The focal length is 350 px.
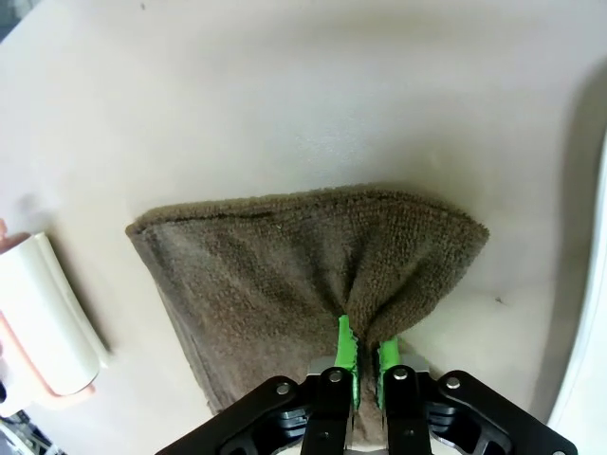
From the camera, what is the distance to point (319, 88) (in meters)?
0.119

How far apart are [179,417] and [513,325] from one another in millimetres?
244

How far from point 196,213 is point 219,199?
0.012m

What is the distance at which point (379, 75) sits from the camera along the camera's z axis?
4.40 inches

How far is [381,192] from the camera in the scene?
12.6 centimetres

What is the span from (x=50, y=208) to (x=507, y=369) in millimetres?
283

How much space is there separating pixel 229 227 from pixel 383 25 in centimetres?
9.8

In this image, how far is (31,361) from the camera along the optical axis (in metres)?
0.166

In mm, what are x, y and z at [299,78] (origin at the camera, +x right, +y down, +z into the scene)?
(0, -59, 119)

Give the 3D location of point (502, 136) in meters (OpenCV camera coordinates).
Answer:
(0.076, -0.037, 0.109)

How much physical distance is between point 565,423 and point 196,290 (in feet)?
0.821

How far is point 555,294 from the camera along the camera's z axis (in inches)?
5.00

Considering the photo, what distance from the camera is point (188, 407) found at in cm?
22.9

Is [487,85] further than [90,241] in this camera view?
No

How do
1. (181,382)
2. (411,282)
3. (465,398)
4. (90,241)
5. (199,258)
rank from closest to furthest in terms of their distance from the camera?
(465,398), (411,282), (199,258), (90,241), (181,382)

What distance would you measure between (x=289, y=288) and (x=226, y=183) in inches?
2.05

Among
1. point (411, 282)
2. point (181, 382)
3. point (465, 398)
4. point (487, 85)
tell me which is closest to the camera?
point (465, 398)

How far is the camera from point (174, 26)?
0.390ft

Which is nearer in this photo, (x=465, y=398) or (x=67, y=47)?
(x=465, y=398)

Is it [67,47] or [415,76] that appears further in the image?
[67,47]

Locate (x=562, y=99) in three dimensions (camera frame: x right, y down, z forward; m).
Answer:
(0.100, -0.053, 0.095)

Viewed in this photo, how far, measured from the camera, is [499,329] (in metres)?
0.142

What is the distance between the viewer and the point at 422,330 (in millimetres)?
151
